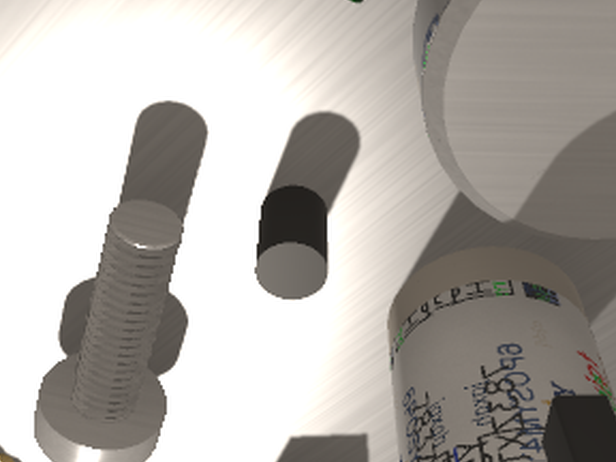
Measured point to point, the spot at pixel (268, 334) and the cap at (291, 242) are 61 mm apart.
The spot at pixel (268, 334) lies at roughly 286 mm from the camera.
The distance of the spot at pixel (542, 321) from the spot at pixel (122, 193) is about 116 mm.
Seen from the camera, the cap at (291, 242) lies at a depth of 233 mm.
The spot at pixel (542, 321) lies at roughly 242 mm from the camera.
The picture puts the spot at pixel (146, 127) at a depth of 244 mm.
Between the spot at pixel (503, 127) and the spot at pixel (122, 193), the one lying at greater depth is the spot at pixel (122, 193).
